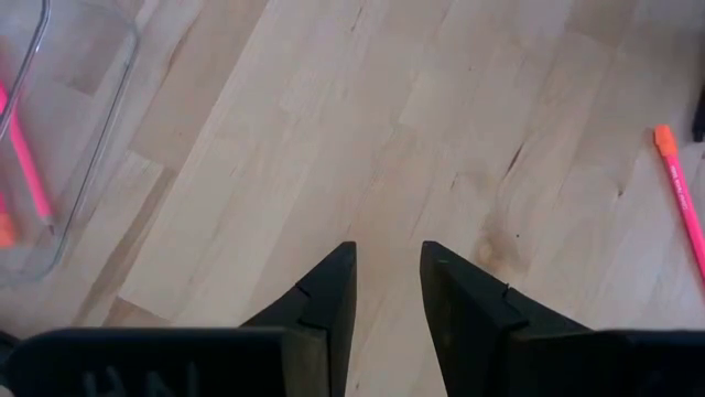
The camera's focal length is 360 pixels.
1. To line the hand up with the bright pink-red stick near (x=666, y=145), how far left or right, and how far up or down (millimetres)?
241 right, then 1 up
2. how much further forward from the gripper tips to the bright pink-red stick near (x=666, y=145)
Report lengths in millimetres. Just the number.
189
